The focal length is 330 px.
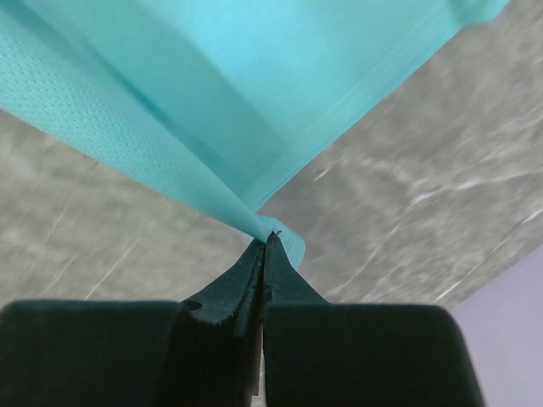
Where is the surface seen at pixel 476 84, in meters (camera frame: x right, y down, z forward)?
(0.128, -0.076, 0.214)

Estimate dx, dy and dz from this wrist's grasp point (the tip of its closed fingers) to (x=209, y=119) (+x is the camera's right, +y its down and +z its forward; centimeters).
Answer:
(-3.1, -6.2, 2.8)

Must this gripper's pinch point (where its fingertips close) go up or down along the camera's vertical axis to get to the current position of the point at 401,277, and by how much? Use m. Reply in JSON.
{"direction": "down", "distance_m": 0.052}

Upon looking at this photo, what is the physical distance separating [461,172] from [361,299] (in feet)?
0.463

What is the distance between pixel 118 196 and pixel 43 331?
0.171 meters

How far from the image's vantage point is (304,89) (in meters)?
0.183

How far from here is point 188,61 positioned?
6.32 inches

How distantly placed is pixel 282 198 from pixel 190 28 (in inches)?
4.43

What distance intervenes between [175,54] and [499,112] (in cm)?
21.7

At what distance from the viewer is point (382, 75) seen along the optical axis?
192mm

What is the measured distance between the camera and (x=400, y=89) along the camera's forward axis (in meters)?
0.201

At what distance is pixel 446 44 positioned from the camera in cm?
19.3

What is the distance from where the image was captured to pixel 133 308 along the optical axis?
1.33 inches

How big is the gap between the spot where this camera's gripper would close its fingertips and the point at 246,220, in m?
0.014

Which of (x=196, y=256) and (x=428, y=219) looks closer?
(x=196, y=256)

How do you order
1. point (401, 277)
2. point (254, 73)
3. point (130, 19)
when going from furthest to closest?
point (401, 277) → point (254, 73) → point (130, 19)

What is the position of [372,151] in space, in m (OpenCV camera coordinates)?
(0.062, -0.033, 0.220)

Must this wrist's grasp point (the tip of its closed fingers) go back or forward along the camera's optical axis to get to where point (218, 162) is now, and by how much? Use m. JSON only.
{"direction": "forward", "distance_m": 0.041}

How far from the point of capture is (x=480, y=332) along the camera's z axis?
0.361 metres

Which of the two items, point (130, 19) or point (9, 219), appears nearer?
point (130, 19)

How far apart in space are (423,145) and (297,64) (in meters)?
0.110

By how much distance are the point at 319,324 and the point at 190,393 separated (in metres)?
0.020

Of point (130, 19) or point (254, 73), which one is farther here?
point (254, 73)

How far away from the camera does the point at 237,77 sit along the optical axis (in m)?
0.171

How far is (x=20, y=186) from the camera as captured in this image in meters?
0.171

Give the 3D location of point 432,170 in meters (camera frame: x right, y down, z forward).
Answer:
(0.113, -0.023, 0.244)

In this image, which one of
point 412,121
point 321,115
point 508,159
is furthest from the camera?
point 508,159
